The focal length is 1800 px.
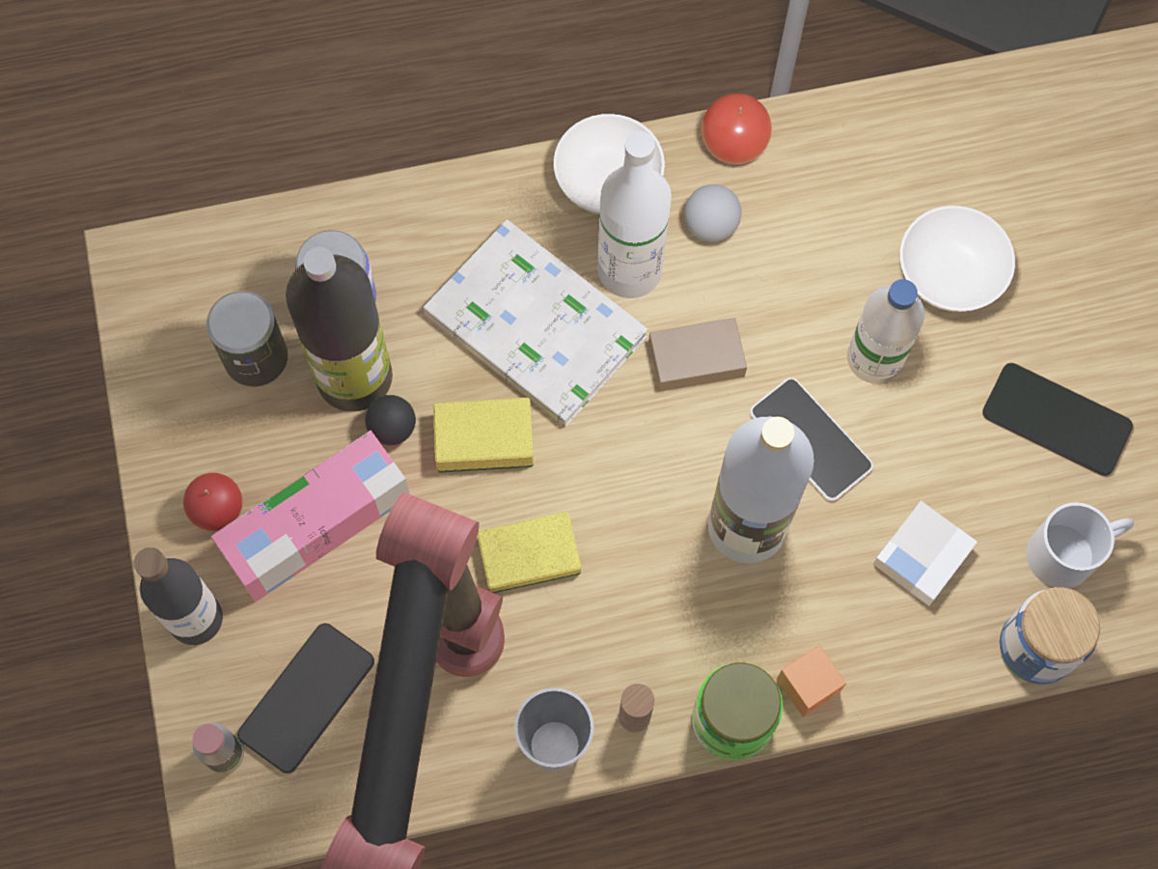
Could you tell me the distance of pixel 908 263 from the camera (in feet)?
6.860

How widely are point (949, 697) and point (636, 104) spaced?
1377mm

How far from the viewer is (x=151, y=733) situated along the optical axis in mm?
2646

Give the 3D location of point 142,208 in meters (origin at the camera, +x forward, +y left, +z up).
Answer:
(2.929, 0.710, 0.368)

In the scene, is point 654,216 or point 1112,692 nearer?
point 654,216

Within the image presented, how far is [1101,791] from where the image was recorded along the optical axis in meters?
2.626

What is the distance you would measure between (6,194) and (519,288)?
1241 mm

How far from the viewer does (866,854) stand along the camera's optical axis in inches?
102.12

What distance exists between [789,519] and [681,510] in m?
0.168

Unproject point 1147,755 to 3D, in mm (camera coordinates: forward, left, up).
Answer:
(2644, -835, -471)

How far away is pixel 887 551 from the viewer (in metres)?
1.967

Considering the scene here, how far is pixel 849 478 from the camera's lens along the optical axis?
2016 millimetres

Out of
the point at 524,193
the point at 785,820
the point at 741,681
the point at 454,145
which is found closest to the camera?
the point at 741,681

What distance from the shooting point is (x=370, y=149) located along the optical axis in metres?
2.967

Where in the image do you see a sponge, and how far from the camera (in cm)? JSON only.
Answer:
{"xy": [482, 434], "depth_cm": 199.8}

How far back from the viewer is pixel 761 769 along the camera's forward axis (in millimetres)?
2634

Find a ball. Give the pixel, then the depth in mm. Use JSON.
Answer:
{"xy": [712, 212], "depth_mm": 2063}

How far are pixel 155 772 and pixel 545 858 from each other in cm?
58.2

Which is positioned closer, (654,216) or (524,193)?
(654,216)
